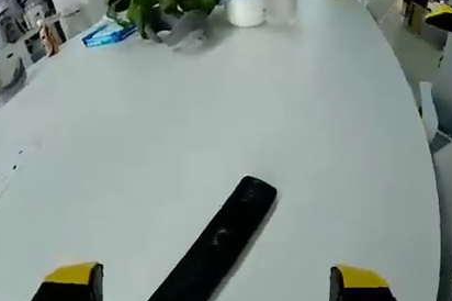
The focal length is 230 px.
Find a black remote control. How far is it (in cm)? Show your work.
Pixel: (206, 263)
Opposite edges: (197, 237), (233, 265)
Apparent size = √((233 - 197)² + (265 - 237)²) = 46 px
True size ≈ 3.7 cm
Distance = focal length × true size / apparent size = 230 × 3.7 / 46 = 18.5 cm
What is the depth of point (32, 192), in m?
0.24
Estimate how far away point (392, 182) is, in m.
0.21
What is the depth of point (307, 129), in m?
0.27
